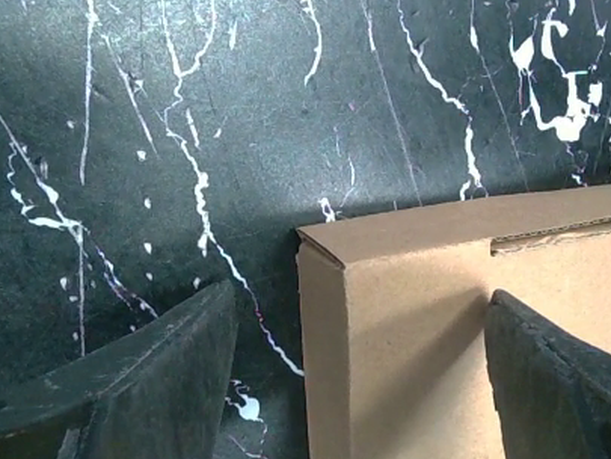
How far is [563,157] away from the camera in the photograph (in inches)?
7.42

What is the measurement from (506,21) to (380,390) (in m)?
0.112

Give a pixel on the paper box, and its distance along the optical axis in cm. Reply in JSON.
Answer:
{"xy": [555, 287], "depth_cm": 15.2}

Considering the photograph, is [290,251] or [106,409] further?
[290,251]

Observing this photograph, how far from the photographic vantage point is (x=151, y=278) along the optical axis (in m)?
0.146

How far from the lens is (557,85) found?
18.2 centimetres

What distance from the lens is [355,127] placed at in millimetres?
158

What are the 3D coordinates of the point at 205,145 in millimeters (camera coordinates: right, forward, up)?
(-24, 145, 20)

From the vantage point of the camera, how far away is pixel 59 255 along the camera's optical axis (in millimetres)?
138

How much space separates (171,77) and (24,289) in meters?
0.057

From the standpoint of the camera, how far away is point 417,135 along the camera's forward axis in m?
0.166

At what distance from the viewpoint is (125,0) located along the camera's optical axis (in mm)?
132

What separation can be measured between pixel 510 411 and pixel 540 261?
0.045 m

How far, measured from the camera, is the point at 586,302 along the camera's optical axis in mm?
158

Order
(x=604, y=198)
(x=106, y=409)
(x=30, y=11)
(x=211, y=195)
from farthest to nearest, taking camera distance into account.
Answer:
(x=604, y=198), (x=211, y=195), (x=30, y=11), (x=106, y=409)

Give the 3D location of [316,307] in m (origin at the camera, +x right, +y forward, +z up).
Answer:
(0.003, 0.149, -0.019)

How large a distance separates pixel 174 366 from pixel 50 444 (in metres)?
0.040

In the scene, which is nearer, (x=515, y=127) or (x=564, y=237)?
(x=564, y=237)
